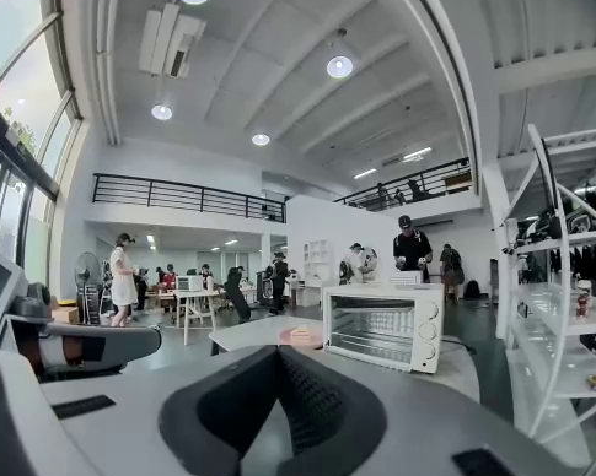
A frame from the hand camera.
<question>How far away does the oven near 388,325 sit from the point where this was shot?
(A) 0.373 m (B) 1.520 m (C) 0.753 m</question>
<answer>(C) 0.753 m</answer>
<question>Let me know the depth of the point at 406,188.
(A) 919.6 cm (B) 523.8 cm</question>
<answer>(B) 523.8 cm</answer>
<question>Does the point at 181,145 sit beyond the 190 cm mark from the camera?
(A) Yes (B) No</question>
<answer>(A) Yes</answer>
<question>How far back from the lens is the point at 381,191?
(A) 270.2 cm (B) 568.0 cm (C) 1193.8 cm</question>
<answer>(B) 568.0 cm</answer>
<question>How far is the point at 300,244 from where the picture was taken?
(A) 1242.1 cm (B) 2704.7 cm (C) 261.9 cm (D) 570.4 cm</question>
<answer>(D) 570.4 cm</answer>
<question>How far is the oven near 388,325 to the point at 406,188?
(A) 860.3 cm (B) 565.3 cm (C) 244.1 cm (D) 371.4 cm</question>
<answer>(B) 565.3 cm</answer>
